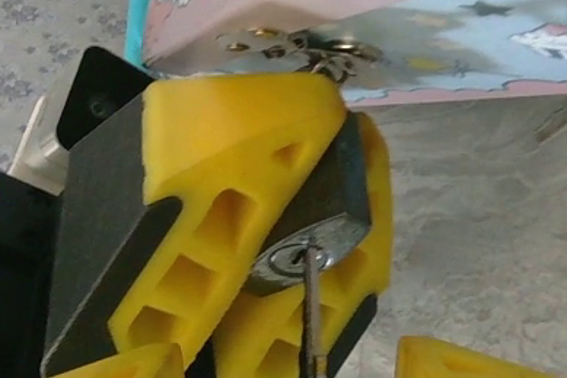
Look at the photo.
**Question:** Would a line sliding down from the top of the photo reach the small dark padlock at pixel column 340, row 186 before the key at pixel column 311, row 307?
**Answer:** Yes.

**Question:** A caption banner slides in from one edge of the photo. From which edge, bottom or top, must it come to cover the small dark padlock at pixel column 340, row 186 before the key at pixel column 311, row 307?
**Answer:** Top.

